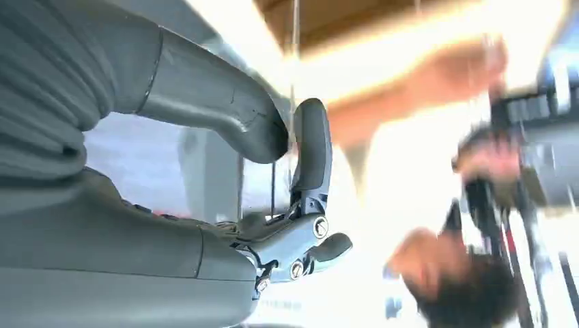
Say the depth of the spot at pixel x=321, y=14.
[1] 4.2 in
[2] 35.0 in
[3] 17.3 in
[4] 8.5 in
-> 4
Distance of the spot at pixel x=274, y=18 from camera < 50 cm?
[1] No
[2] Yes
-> 2
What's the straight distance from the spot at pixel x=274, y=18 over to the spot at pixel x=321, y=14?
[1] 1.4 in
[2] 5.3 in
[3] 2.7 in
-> 1
